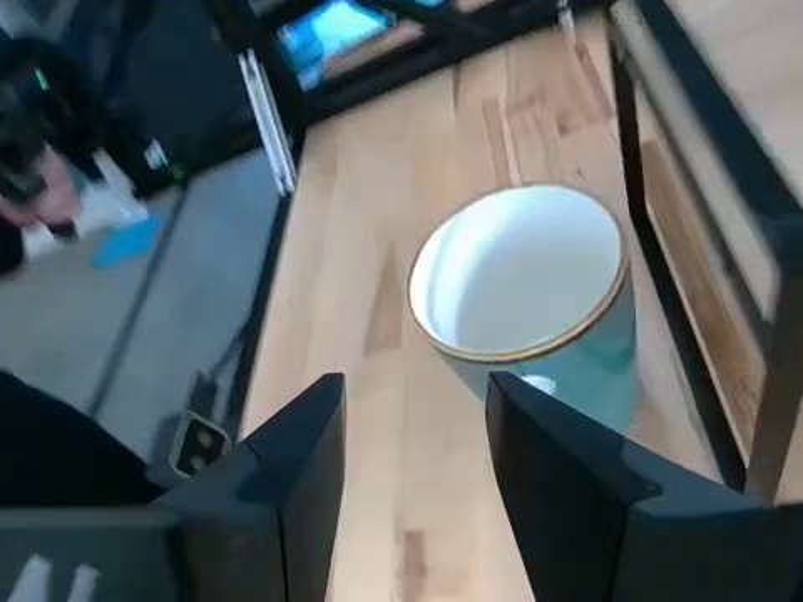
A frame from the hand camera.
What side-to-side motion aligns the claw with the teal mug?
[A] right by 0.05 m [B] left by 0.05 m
[A]

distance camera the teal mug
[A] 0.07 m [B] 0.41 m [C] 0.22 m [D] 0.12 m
[C]

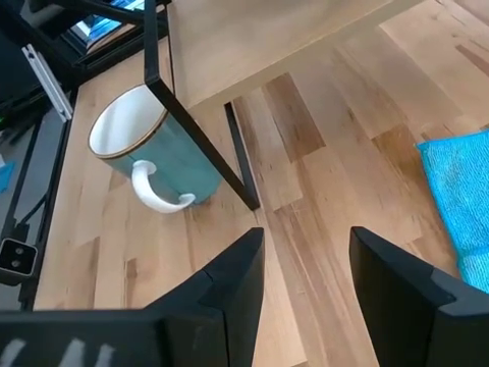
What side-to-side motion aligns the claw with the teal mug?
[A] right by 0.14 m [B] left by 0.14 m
[B]

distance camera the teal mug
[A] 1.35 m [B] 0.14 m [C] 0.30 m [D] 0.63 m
[C]

